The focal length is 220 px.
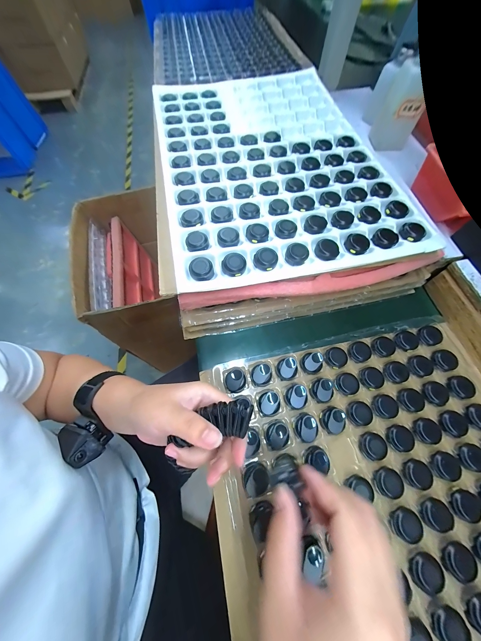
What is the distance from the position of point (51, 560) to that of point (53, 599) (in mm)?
24

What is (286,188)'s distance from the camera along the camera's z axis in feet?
1.106

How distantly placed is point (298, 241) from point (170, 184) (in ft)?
0.681

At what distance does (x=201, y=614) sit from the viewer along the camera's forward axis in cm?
34.5

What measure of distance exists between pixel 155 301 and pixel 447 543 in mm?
561

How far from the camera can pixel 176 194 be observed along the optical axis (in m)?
0.316

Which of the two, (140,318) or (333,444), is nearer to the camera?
(333,444)

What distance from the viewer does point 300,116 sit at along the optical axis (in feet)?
1.340

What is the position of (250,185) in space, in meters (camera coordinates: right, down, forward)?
(0.015, -0.207, 0.333)

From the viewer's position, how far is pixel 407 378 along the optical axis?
293 millimetres

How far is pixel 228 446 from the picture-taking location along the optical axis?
0.200 m

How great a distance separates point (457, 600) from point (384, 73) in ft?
2.356

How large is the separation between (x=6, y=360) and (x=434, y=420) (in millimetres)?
497

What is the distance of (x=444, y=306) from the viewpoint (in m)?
0.330

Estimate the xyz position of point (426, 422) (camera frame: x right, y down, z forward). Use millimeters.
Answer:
(232, 128, 271)

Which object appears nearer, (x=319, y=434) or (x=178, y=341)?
(x=319, y=434)

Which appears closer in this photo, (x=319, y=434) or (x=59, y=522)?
(x=59, y=522)

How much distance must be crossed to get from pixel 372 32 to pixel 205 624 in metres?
1.781

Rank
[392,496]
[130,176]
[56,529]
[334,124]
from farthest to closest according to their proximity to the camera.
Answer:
[130,176] → [334,124] → [392,496] → [56,529]

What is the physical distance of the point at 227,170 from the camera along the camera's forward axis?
0.345 m

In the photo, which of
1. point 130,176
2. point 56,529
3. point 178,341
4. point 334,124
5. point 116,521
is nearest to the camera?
point 56,529

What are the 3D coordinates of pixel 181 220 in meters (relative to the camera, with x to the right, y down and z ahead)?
(-0.080, -0.137, 0.297)

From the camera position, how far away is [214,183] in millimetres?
331
